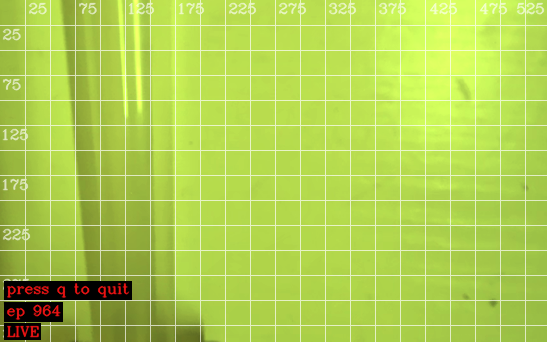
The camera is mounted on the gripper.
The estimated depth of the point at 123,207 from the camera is 8.8 centimetres.
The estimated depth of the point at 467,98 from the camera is 9.1 centimetres.
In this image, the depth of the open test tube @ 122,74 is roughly 7.8 centimetres.
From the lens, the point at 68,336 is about 9.9 centimetres away.
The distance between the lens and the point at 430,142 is 9.3 centimetres.
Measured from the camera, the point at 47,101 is 7.7 centimetres away.
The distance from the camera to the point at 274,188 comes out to 9.2 centimetres.
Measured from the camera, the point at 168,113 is 8.2 centimetres away.
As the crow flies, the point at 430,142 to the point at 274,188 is 3.0 centimetres.
